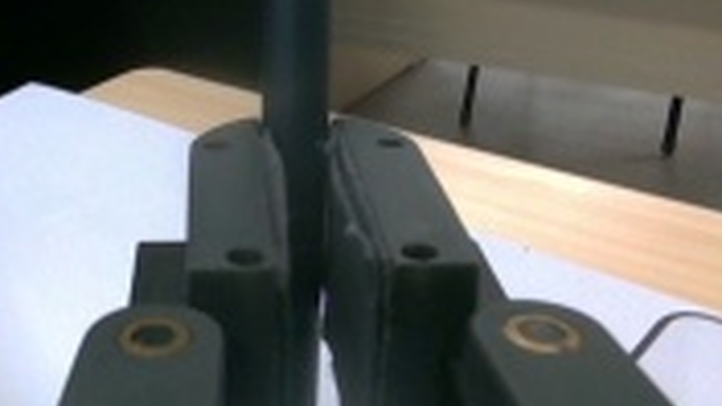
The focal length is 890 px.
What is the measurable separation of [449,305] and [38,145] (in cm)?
48.8

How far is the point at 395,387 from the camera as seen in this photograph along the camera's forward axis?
0.263 ft

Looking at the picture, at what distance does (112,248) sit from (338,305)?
34.7 centimetres

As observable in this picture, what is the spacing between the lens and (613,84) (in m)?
1.581

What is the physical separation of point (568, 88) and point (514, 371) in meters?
2.150

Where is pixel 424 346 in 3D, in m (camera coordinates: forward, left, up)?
(0.079, -0.005, -0.012)

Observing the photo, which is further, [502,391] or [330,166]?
[330,166]

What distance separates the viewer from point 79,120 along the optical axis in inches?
21.56

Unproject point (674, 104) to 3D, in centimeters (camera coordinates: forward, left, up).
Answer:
(194.6, -63.4, 20.7)

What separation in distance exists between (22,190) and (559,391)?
454 mm

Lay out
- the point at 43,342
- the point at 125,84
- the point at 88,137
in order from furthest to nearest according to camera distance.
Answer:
the point at 125,84 → the point at 88,137 → the point at 43,342

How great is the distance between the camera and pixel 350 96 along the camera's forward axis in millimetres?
2127

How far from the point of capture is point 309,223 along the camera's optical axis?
0.094m

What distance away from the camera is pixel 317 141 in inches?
3.56

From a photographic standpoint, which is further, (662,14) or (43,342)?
(662,14)

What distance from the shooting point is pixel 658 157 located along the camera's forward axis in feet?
5.996

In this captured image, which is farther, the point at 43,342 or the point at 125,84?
the point at 125,84

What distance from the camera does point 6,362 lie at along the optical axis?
1.131ft

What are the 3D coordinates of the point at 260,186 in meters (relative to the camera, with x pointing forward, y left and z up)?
(0.086, 0.010, 0.002)

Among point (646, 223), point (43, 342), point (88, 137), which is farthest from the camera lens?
point (88, 137)

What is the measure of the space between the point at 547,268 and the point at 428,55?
1.441 metres

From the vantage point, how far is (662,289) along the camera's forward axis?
396mm

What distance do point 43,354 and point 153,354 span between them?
0.308 m
